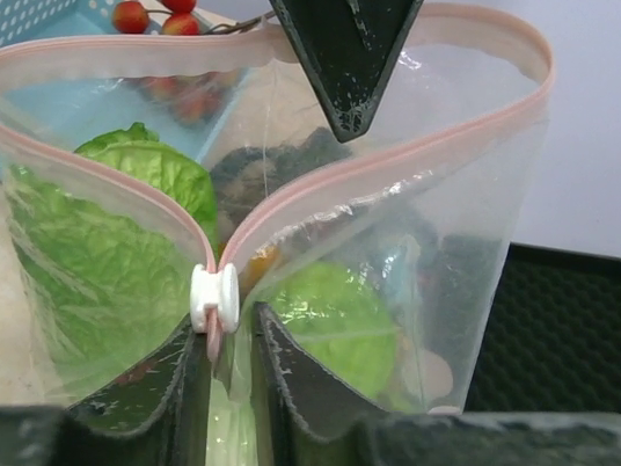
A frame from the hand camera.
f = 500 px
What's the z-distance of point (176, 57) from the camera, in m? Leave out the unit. 0.193
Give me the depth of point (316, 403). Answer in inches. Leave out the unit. 3.1
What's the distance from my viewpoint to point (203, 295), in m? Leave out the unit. 0.120
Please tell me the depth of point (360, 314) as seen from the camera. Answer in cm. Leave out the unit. 17.2
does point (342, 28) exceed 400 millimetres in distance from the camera nope
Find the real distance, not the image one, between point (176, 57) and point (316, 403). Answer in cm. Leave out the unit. 15.8
